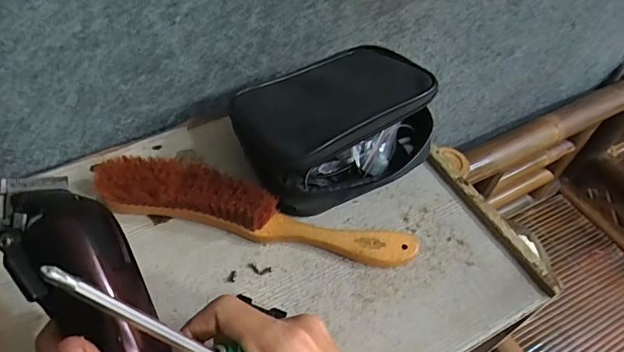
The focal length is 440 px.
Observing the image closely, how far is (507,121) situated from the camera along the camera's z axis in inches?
35.50

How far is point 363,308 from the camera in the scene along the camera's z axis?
331 mm

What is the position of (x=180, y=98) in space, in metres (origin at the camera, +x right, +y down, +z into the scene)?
(-0.137, -0.081, 0.456)

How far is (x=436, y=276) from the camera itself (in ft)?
1.134

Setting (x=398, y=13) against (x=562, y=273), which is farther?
(x=562, y=273)

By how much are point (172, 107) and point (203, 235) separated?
0.162 m

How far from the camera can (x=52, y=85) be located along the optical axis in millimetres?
379

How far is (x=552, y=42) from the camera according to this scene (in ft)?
2.445

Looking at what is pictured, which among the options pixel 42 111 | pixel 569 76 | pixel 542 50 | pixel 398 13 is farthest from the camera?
pixel 569 76

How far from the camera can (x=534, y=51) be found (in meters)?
0.735

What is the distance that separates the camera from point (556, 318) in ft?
3.102

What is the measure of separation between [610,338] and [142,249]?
100.4 centimetres

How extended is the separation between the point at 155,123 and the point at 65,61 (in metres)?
0.109

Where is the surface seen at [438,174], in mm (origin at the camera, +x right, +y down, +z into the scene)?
(118, -1, 405)

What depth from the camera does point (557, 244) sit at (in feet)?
3.482

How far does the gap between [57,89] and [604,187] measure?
1.220 metres

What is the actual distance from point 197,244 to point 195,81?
180 millimetres

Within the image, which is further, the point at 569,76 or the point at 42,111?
the point at 569,76

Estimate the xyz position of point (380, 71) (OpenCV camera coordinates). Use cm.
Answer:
(6.0, -9.2, 38.5)

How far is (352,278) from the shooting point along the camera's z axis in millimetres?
343

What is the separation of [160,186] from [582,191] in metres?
1.157

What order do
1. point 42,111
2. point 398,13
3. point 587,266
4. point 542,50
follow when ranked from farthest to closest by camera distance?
point 587,266 > point 542,50 > point 398,13 > point 42,111
